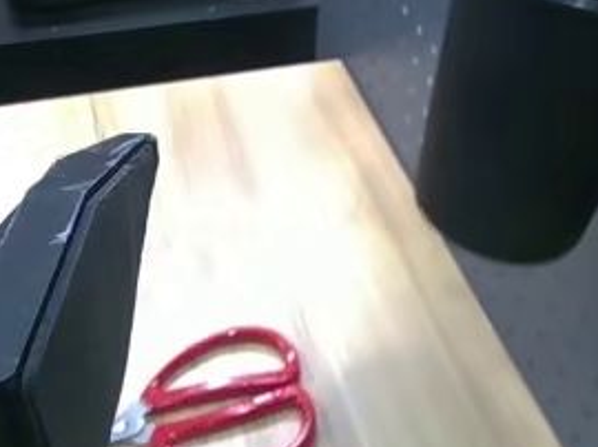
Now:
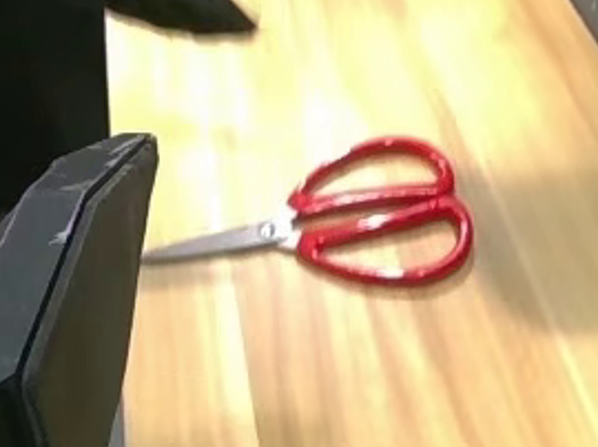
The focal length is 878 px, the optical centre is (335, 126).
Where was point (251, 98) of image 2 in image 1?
hidden
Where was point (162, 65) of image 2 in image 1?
hidden
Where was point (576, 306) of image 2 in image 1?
out of view
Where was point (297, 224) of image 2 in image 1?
[150, 418]
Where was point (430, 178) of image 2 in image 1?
[277, 366]
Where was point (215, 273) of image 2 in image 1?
out of view
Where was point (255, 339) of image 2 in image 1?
out of view
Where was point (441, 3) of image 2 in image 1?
[294, 187]
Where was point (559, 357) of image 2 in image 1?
out of view
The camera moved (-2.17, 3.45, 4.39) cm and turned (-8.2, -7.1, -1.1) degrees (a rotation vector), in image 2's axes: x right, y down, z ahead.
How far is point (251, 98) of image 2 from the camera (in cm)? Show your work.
In image 1: hidden, so can't triangulate
Depth ≈ 50.4 cm
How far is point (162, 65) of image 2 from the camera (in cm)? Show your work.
In image 1: hidden, so can't triangulate
Depth ≈ 52.4 cm
